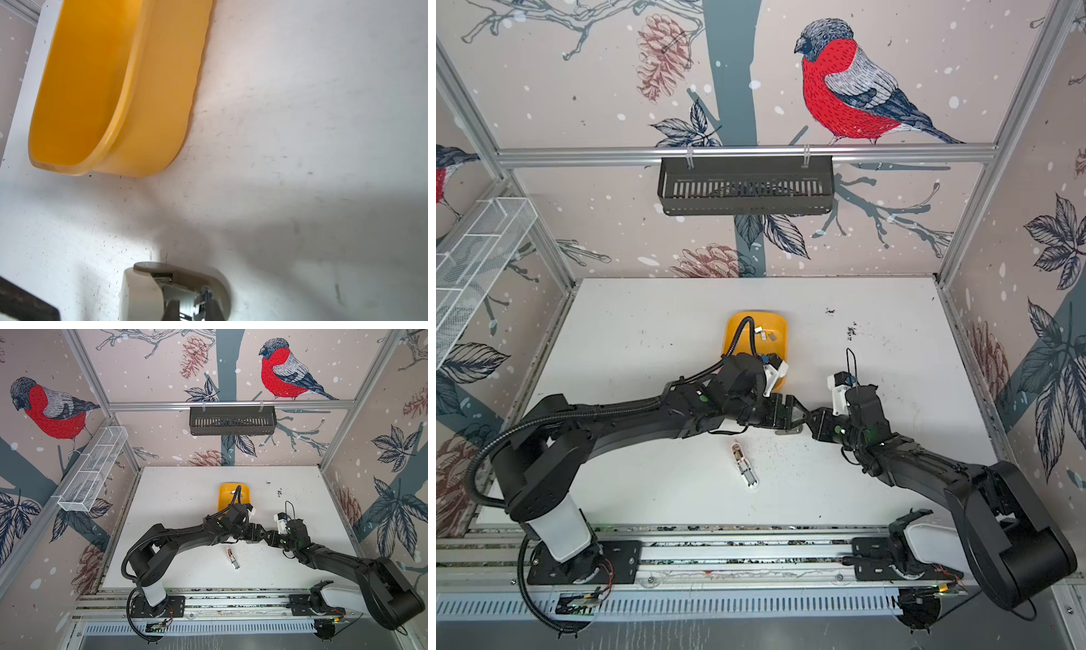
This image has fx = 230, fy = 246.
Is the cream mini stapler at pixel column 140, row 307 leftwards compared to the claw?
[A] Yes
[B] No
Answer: A
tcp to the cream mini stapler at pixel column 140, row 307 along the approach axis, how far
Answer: 9 mm.
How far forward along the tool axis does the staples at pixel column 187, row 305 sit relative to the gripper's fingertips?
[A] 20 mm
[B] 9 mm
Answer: A
